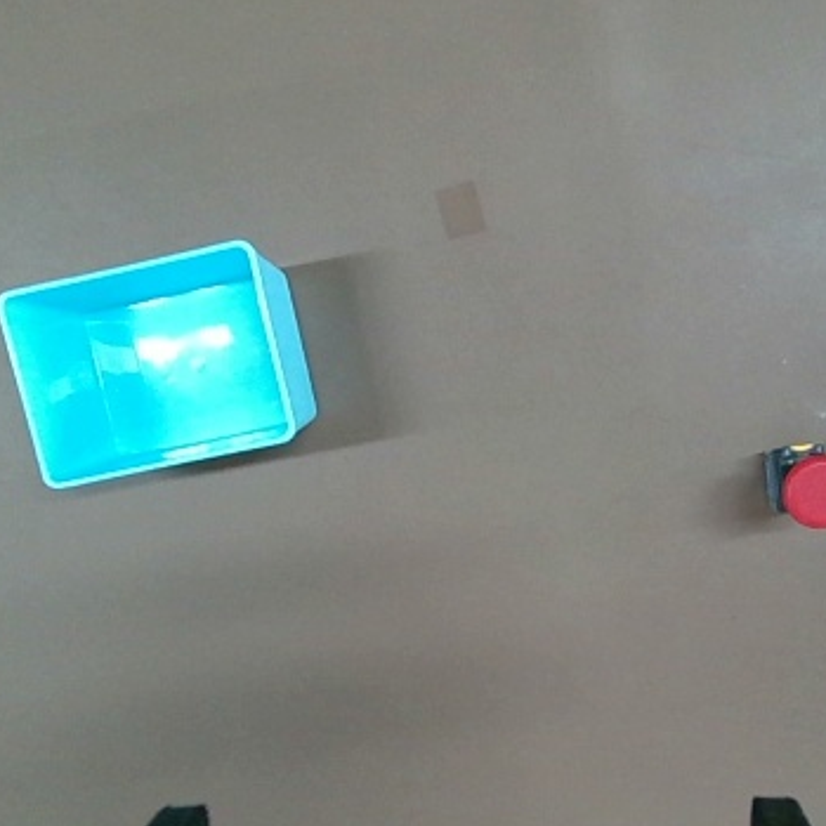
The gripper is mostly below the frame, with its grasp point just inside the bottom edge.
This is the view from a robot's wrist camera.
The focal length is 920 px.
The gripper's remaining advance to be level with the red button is 31.9 cm.
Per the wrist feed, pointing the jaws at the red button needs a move up.
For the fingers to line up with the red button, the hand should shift 15.6 cm to the right.
